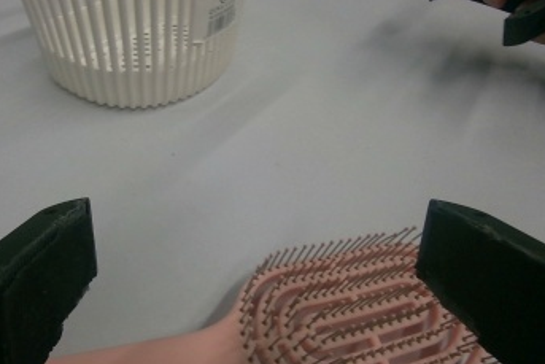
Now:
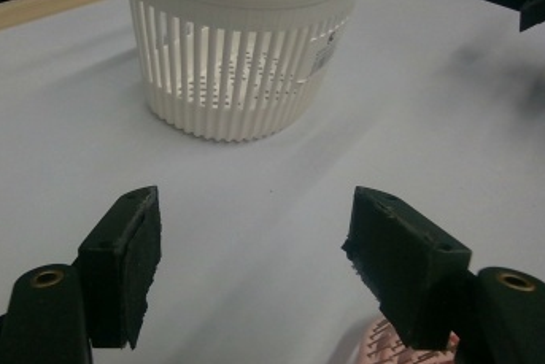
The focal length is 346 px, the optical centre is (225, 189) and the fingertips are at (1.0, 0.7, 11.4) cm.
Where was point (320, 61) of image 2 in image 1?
[217, 21]
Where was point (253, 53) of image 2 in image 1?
[150, 18]
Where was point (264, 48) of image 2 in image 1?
[160, 12]
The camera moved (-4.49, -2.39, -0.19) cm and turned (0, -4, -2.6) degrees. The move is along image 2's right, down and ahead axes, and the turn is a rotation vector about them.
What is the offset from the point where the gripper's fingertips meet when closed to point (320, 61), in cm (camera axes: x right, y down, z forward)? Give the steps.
Match in image 1: (217, 21)
Lens distortion: small
Corrected for the turn = (217, 21) rotated by (0, 4, 2.6) degrees = (249, 21)
Shift in x = 249 - 320 = -71 px
Pixels from centre = 249 - 225 = 24 px
Depth = (focal length * move right - pixels from centre * move ahead) / shift = (346 * (-4.49) - 24 * (-0.19)) / (-71) = (-1553.54 - (-4.56)) / (-71) = -1548.98 / (-71) = 21.8 cm
Right of the camera = (x - centre x) * depth / focal length = (320 - 225) * 21.8 / 346 = 6.0 cm
Down from the camera = (y - centre y) * depth / focal length = (61 - 189) * 21.8 / 346 = -8.1 cm
From the fingertips = (right, down, depth) - fingertips = (6.0, -8.1, 21.8) - (1.0, 0.7, 11.4) = (5.0, -8.8, 10.4) cm
Is that point where the fingertips would close? no
